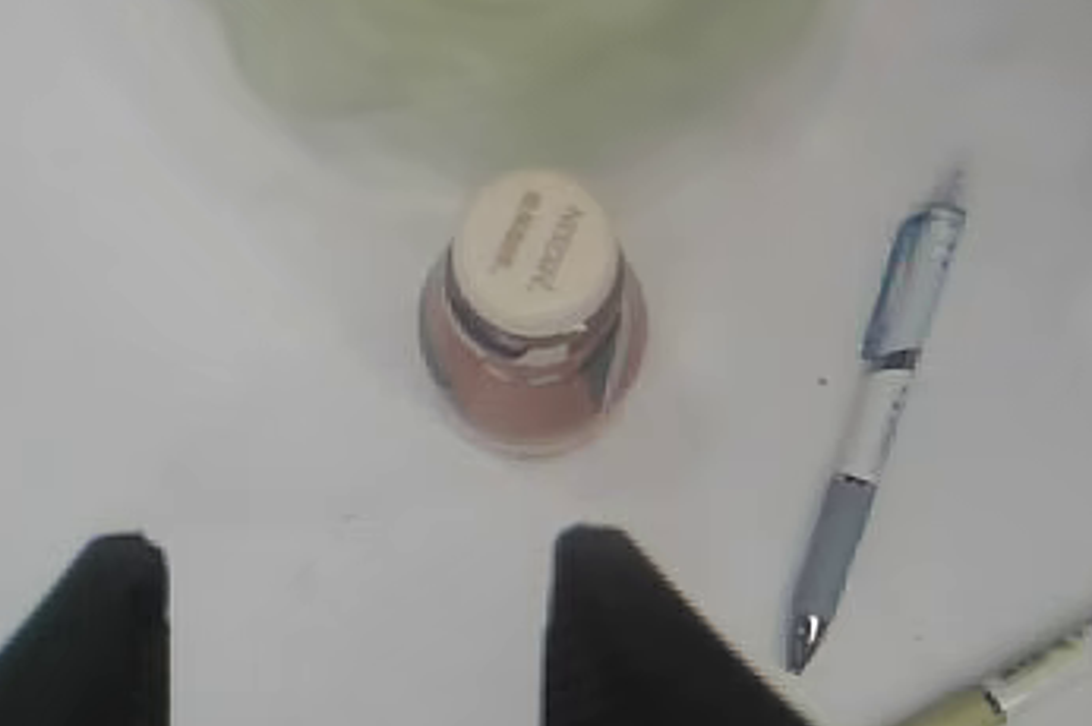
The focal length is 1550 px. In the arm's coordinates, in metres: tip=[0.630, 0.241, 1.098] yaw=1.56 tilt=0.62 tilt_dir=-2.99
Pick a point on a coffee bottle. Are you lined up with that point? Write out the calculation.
Coffee bottle: at (538, 317)
Spot straight below the gripper: (466, 624)
Offset right in the picture: about 0.018 m
Offset up in the picture: about 0.058 m
Picture right, in the arm's axes = (cos(yaw), sin(yaw)) = (cos(1.56), sin(1.56)) = (0.011, 1.000)
Picture up, in the arm's axes = (-sin(yaw), cos(yaw)) = (-1.000, 0.011)
Move = offset right * picture right + offset up * picture up = 0.018 * (0.011, 1.000) + 0.058 * (-1.000, 0.011) = (-0.058, 0.019) m
Goal = tip + move = (0.630, 0.241) + (-0.058, 0.019) = (0.572, 0.260) m
Distance to move = sqrt((-0.058)^2 + 0.019^2) = 0.061 m
Lined up (within 0.02 m)? 0.061 >= 0.02, so no
